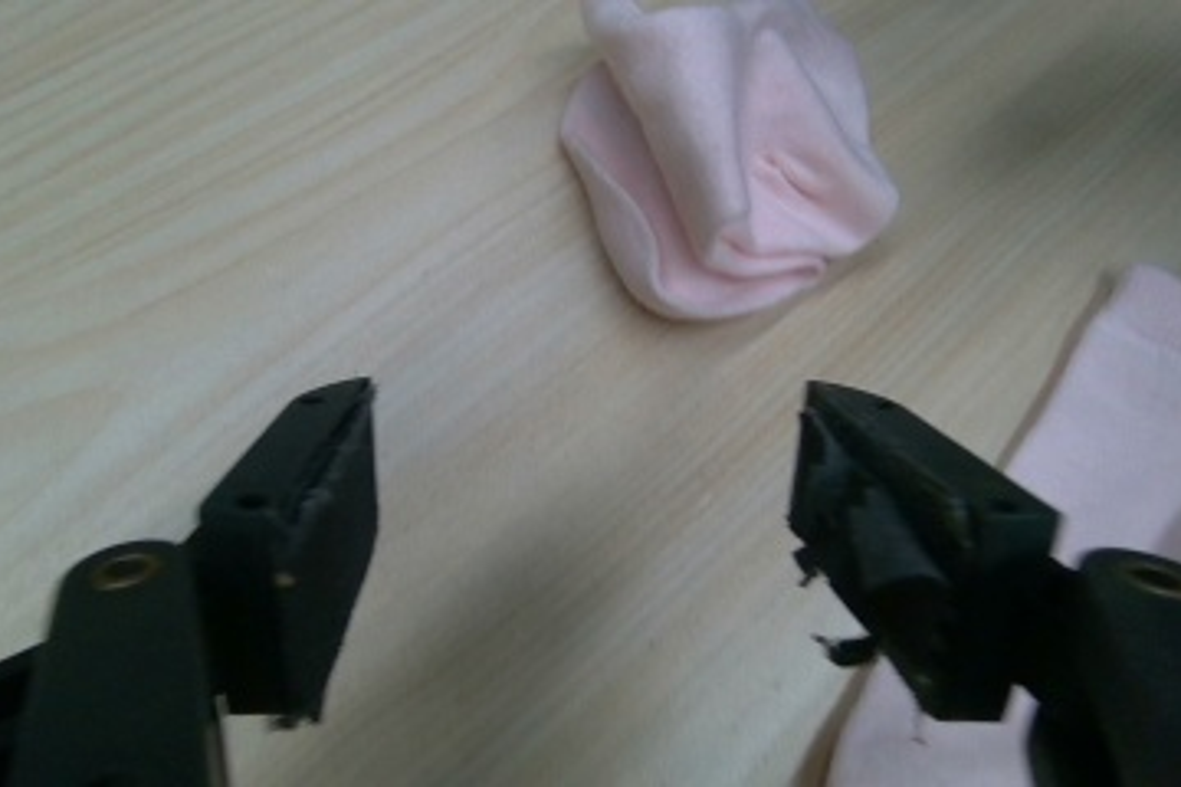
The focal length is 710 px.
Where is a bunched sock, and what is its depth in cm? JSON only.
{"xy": [723, 155], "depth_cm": 13.7}
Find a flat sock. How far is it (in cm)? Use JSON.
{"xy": [1126, 444], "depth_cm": 16.0}
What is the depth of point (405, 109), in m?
0.175
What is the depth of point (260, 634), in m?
0.067
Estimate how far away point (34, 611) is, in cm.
12.5
